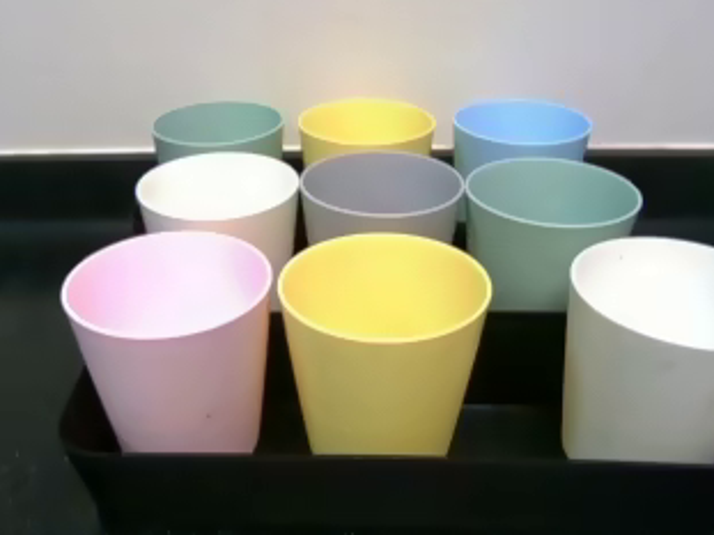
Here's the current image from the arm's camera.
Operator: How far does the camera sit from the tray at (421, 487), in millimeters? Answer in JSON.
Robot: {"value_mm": 264}
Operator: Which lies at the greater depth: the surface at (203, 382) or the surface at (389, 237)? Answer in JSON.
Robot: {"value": "surface at (389, 237)"}
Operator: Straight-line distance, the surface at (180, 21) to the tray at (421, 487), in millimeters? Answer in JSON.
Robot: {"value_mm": 319}
